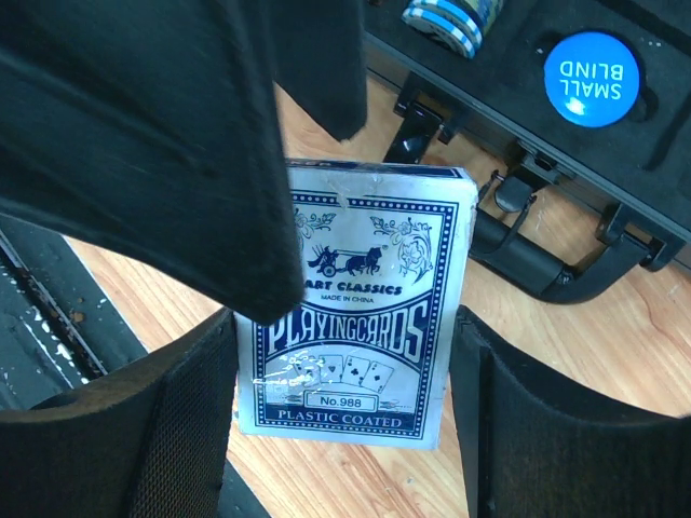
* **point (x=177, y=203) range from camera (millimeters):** 76
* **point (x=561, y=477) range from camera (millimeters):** 60
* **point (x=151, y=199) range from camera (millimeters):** 76
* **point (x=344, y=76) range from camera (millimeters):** 150
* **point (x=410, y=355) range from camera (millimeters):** 137
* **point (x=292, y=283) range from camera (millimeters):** 86
